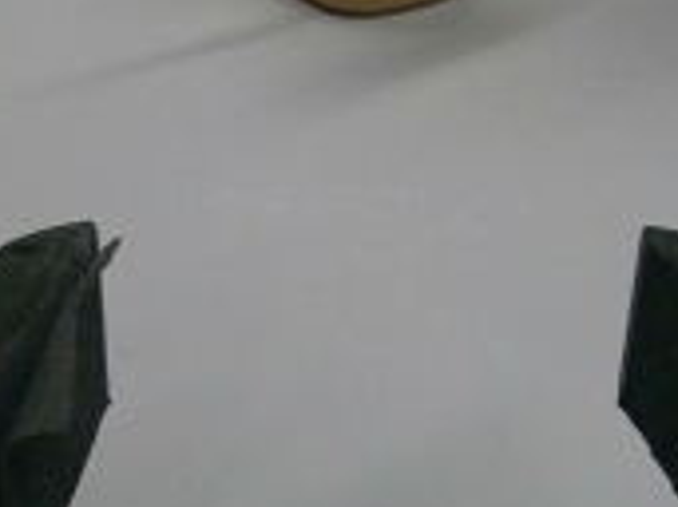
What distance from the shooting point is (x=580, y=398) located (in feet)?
0.666

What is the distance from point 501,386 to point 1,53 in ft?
0.633

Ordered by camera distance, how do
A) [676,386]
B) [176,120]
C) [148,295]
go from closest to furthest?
[676,386] → [148,295] → [176,120]

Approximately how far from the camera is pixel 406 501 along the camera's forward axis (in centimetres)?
17.6

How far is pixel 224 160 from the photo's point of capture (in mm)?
250

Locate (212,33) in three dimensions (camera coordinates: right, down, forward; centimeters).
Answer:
(-4.5, -7.8, 30.2)

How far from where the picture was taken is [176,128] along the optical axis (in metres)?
0.259

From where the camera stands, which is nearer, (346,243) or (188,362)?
(188,362)

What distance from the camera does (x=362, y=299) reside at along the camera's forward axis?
217 millimetres

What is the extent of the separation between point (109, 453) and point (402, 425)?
0.207 ft

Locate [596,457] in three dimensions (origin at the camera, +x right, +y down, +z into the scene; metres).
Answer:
(0.056, 0.044, 0.191)

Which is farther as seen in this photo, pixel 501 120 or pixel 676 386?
pixel 501 120

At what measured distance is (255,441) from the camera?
0.595 feet

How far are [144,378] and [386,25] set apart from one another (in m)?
0.184

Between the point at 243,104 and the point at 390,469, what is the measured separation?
0.446ft

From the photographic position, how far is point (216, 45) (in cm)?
29.7

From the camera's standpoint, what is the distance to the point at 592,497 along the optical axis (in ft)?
0.602

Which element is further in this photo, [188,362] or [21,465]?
[188,362]

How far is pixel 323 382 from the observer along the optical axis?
0.643 feet

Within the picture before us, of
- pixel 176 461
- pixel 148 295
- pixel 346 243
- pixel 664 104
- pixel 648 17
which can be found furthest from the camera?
pixel 648 17

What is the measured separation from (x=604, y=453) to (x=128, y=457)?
0.337ft

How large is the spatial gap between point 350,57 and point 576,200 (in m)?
0.095

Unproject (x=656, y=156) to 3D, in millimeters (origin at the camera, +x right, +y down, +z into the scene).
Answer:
(101, -31, 282)
